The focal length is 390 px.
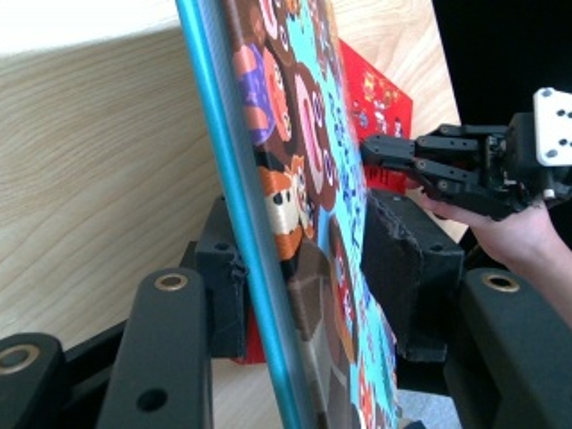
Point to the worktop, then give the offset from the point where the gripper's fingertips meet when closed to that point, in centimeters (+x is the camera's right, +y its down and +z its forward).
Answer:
(56, 170), offset (-11.0, -2.2, 6.0)

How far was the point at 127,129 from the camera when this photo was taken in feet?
0.643

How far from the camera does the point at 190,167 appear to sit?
222 mm

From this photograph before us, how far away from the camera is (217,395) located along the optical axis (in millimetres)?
231

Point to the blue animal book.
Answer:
[299, 161]

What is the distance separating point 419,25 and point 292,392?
1.473 feet

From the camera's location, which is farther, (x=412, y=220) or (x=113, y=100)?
(x=113, y=100)

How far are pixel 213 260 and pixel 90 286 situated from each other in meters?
0.134

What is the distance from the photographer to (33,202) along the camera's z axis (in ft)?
0.540

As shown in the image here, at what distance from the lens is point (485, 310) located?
0.067 meters

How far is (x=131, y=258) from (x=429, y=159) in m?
0.230

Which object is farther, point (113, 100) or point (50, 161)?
point (113, 100)

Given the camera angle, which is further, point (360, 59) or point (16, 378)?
point (360, 59)

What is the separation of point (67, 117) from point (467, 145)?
27.7 cm

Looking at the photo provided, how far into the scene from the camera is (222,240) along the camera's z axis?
8.1cm

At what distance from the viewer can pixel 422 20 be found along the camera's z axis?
43.3 cm

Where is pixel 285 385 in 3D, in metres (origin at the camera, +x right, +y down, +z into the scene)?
(0.000, 0.033, 0.075)

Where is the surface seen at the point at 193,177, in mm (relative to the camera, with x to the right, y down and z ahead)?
(-53, -21, 223)

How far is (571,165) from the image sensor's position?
24.7 centimetres
